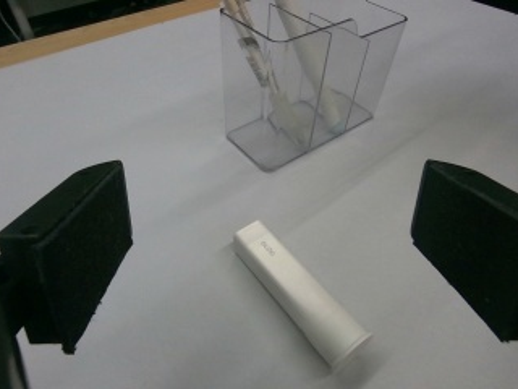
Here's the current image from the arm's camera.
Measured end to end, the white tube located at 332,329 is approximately 0.089 m.
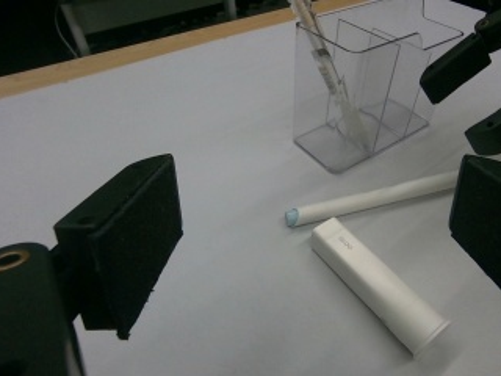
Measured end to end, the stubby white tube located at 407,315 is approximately 0.087 m.
